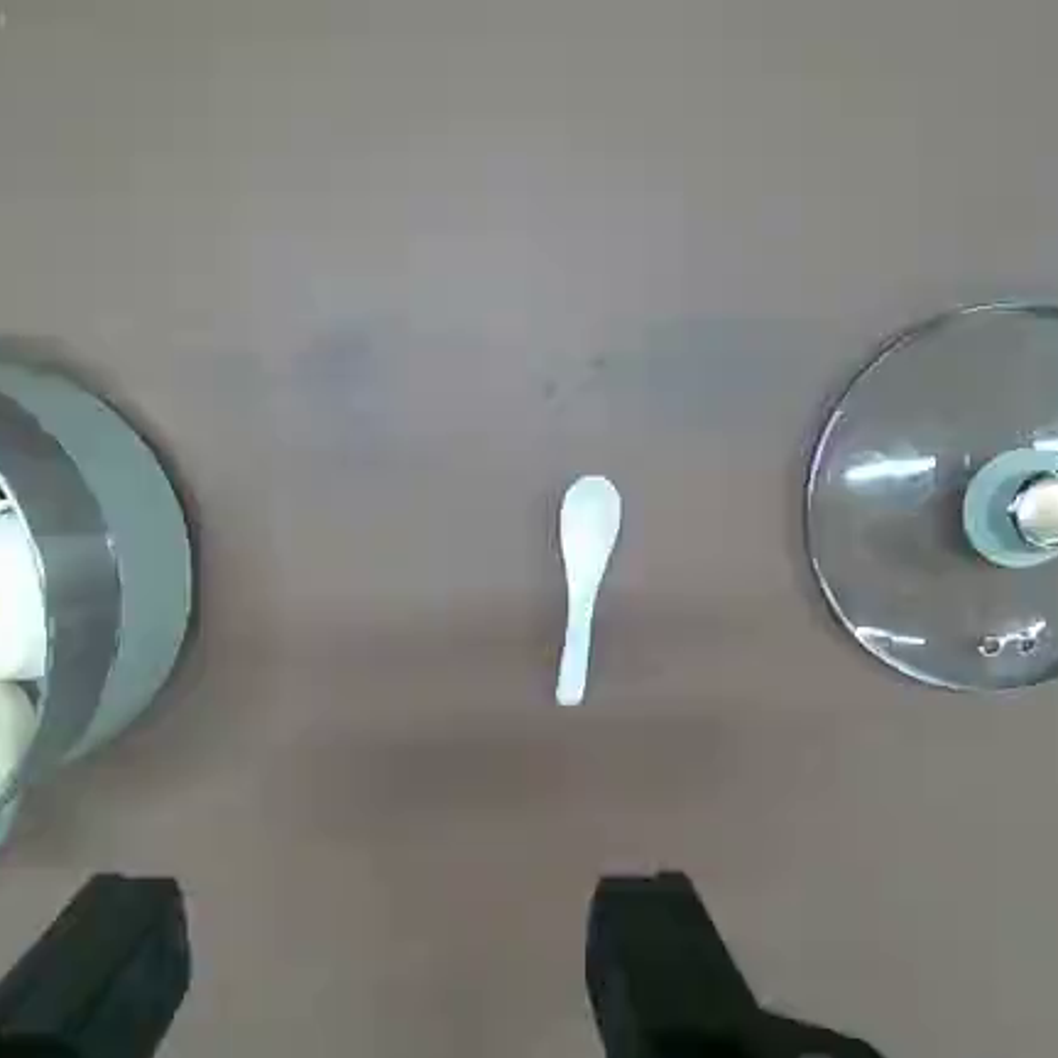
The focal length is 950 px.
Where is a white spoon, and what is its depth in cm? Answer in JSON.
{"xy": [591, 503], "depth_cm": 58.3}
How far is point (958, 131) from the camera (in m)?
0.55
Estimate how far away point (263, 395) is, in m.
0.58
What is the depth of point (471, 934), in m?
0.63
